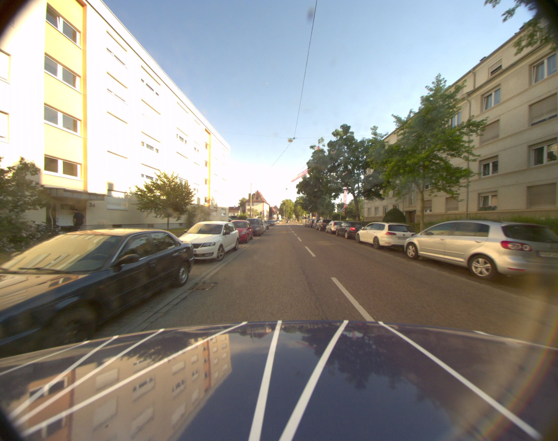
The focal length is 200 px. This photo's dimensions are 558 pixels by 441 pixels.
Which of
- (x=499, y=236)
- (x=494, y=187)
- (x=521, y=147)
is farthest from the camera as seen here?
(x=494, y=187)

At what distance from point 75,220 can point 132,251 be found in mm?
10782

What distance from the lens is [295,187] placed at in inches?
1206

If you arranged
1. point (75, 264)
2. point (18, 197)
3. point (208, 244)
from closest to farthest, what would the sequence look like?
point (75, 264), point (208, 244), point (18, 197)

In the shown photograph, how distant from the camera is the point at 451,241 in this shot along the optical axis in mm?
5885

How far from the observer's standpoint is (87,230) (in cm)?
1262

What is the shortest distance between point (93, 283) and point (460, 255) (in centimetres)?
817

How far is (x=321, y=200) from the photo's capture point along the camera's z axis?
5261 centimetres

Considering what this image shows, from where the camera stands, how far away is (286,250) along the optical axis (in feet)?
32.9

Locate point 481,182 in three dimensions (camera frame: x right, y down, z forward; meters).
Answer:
(18.44, -3.66, 17.94)

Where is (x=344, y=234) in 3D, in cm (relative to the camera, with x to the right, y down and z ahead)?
(544, 101, 1654)

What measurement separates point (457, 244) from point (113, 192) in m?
19.7

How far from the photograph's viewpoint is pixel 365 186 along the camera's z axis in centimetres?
2346

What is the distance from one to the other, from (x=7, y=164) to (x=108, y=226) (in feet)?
18.7

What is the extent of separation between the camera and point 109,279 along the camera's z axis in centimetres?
269

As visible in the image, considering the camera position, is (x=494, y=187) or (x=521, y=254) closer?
(x=521, y=254)

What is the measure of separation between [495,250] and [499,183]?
1802 centimetres

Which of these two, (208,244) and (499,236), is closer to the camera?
(499,236)

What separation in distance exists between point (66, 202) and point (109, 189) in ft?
8.68

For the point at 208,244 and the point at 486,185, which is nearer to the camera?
the point at 208,244

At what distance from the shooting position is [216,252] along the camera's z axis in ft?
22.7

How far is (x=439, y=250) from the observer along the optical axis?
20.8ft

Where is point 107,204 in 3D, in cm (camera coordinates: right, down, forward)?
(-1234, -129, 1404)
